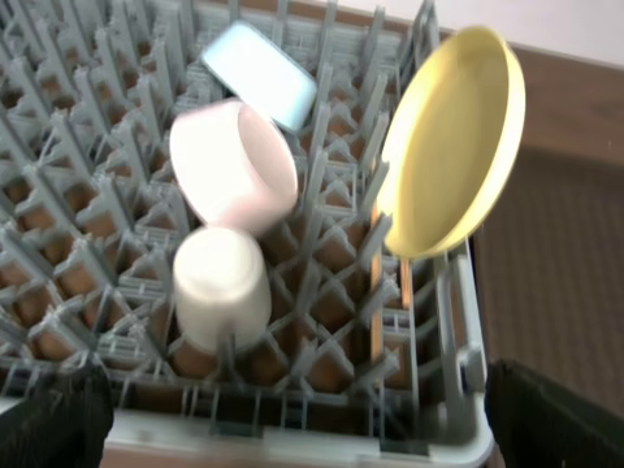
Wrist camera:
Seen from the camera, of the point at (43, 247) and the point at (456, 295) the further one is the point at (43, 247).
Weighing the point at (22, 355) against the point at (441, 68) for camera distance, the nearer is the point at (22, 355).
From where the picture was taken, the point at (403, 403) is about 33.6 cm away.
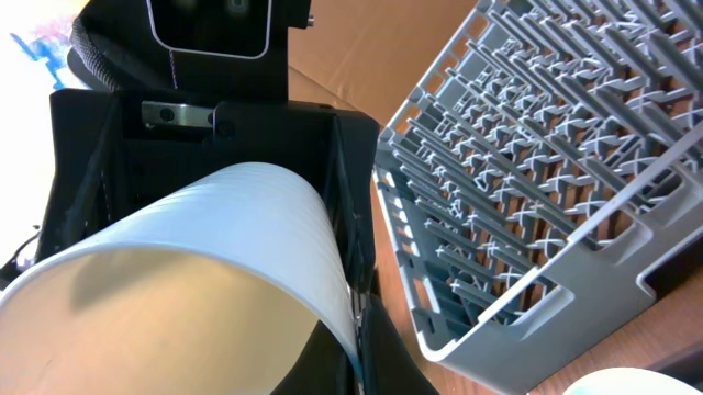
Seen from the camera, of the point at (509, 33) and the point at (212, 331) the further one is the point at (509, 33).
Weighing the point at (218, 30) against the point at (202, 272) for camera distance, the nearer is the point at (202, 272).
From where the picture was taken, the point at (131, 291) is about 9.4 cm away.
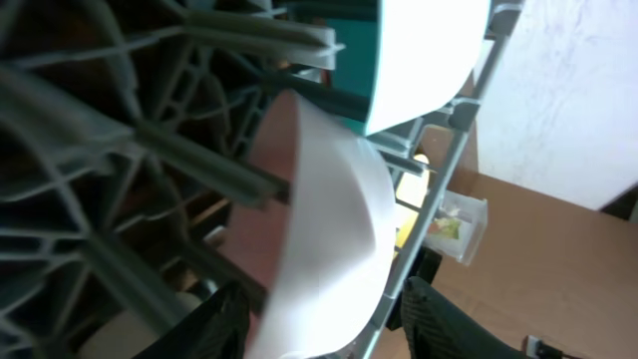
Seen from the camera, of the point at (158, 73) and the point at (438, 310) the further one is the point at (158, 73).
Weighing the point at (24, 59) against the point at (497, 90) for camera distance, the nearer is the point at (24, 59).
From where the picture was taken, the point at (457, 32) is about 13.0 cm away.
